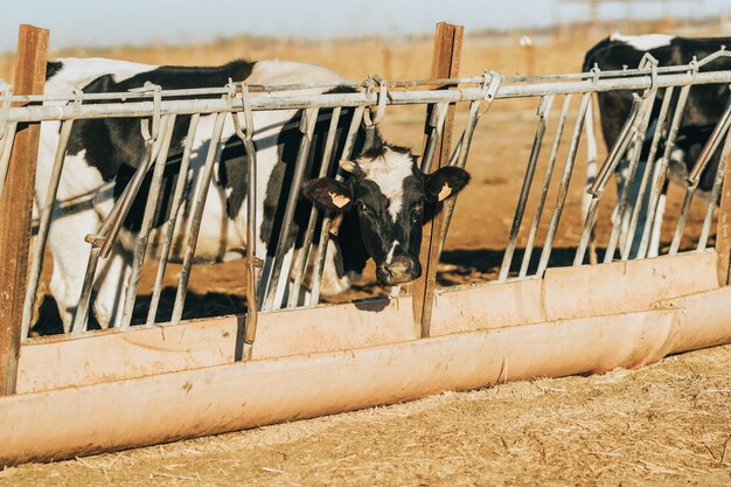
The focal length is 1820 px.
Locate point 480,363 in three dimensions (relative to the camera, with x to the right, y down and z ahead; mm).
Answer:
(578, 604, 9142)

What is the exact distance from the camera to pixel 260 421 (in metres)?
8.33

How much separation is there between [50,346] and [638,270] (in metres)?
3.93

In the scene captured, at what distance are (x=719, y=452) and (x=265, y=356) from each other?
213 cm

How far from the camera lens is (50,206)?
26.0ft

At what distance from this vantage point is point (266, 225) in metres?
10.4

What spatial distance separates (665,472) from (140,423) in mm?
2216

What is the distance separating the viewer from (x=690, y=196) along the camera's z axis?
1084 centimetres

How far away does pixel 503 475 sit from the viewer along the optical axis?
750 cm

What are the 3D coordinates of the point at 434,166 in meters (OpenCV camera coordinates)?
(0.37, -0.41, 9.61)

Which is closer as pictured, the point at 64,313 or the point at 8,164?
the point at 8,164

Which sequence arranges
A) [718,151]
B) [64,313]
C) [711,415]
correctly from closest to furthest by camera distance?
1. [711,415]
2. [64,313]
3. [718,151]

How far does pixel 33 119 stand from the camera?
7.20 m

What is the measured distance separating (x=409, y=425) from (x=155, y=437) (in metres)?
1.27

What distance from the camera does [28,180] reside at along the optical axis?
24.1ft

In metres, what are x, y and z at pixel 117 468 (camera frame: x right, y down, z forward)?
(-1.05, 0.95, 7.70)

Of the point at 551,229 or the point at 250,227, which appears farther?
the point at 551,229

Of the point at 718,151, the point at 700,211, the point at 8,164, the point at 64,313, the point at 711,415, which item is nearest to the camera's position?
the point at 8,164

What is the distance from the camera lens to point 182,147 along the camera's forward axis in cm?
1080

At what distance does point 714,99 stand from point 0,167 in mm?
8238

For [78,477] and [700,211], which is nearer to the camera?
[78,477]

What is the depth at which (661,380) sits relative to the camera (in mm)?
9884

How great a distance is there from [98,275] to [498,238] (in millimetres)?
7251
